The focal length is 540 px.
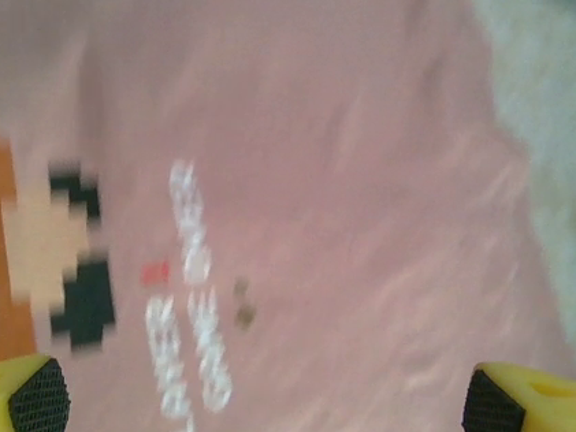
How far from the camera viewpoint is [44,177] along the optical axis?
10.12 inches

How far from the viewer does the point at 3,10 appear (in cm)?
26.1

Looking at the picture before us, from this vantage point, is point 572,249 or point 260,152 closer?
point 260,152

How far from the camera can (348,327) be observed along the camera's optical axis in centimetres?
33.0

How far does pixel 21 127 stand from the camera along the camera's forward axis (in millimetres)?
255

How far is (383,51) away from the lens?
393mm

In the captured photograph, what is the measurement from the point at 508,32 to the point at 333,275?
29.8 cm

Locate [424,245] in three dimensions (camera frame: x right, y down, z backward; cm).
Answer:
(9.3, 2.0, -37.5)

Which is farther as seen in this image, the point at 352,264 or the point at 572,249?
the point at 572,249

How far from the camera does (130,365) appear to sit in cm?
26.2

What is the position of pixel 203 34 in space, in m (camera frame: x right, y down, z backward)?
(-0.051, -0.109, -0.318)

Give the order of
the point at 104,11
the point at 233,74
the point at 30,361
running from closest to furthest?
1. the point at 30,361
2. the point at 104,11
3. the point at 233,74

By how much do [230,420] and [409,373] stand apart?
0.125 m

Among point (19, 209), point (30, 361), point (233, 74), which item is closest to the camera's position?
point (30, 361)

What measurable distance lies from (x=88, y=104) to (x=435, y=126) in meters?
0.251

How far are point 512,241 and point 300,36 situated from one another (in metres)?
0.225

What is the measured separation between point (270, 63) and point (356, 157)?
0.084 meters

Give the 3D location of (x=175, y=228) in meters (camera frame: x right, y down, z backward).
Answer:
(-0.060, 0.007, -0.287)

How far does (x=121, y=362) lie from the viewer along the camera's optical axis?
26.0cm

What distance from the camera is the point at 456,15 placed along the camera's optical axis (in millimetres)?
445

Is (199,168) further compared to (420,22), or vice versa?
(420,22)

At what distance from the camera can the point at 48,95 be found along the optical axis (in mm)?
265

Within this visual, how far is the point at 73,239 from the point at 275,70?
0.164 meters
